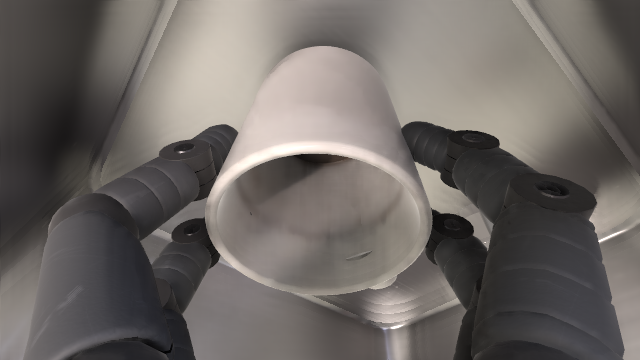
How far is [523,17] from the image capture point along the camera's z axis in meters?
0.183

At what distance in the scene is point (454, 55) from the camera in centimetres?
19.8

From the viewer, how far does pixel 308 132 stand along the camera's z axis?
0.089 metres

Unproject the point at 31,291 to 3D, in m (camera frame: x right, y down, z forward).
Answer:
(-0.214, 0.083, 0.229)

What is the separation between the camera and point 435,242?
0.122 meters

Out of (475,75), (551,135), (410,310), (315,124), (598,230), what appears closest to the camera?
(315,124)

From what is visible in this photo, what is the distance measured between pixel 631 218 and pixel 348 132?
1.155 feet

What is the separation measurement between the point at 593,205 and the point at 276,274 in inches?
4.30

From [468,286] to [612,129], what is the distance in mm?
224

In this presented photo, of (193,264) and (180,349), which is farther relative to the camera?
(193,264)

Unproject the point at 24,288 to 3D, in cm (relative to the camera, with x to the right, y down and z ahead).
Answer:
(-21.6, 7.9, 22.5)

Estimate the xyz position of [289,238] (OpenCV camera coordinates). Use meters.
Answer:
(-0.015, 0.029, 0.151)

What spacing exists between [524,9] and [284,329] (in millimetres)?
357

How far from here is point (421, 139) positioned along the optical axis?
0.113 meters

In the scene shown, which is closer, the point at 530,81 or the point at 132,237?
the point at 132,237

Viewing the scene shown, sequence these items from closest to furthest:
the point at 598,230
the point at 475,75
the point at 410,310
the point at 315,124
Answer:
1. the point at 315,124
2. the point at 475,75
3. the point at 598,230
4. the point at 410,310

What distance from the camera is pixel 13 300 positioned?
0.218 metres

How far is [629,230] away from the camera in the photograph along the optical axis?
0.295 m

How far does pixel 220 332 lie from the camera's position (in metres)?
0.305

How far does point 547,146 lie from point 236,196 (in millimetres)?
243

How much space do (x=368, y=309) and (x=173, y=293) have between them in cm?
36.3

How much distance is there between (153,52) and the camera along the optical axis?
20.1 cm

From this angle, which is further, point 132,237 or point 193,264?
point 193,264
